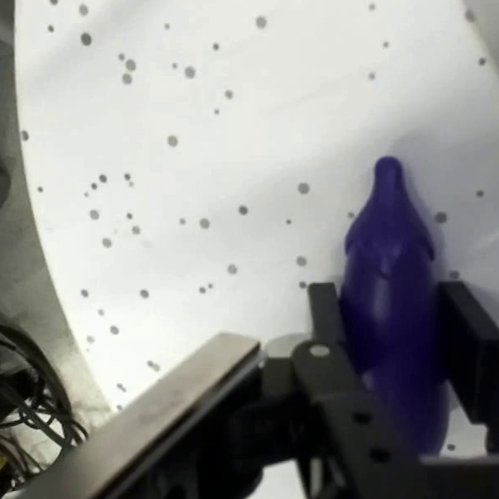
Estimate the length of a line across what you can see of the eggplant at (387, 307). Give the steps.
Actual size ≈ 2.5 cm
Edge pixels: (340, 312), (439, 302)
Apparent size = √((439 - 340)² + (312 - 302)²) = 100 px
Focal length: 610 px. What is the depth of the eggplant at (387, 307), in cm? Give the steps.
Depth = focal length × actual size / apparent size = 610 × 2.5 / 100 = 15.2 cm
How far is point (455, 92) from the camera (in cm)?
15.3
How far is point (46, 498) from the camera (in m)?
0.08
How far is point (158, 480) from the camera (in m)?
0.09
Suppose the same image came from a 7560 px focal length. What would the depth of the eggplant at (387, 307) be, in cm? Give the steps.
Depth = focal length × actual size / apparent size = 7560 × 2.5 / 100 = 189.0 cm
